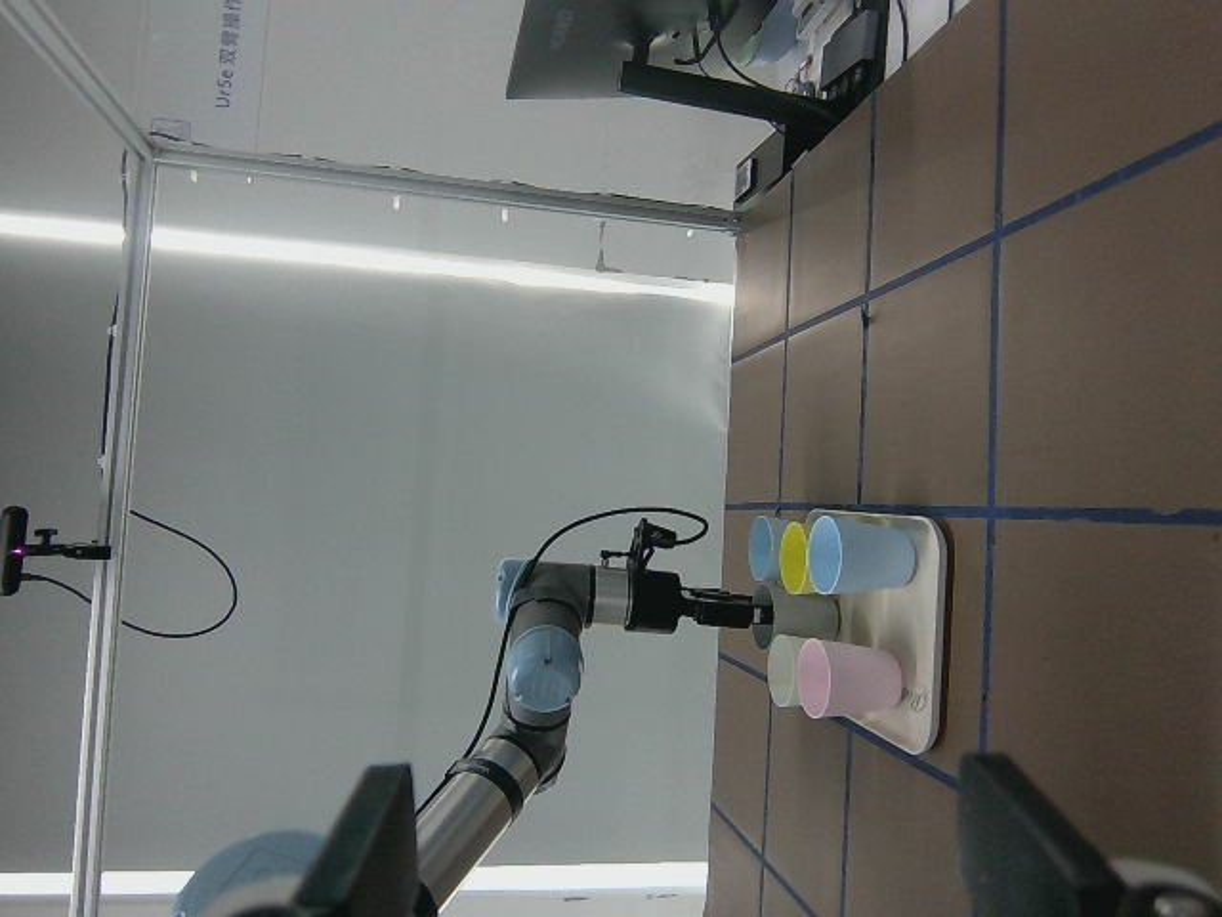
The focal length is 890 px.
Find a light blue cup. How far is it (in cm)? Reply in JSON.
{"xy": [854, 554], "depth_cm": 83.8}
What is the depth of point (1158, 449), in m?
0.575
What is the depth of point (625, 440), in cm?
264.2
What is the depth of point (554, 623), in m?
0.929
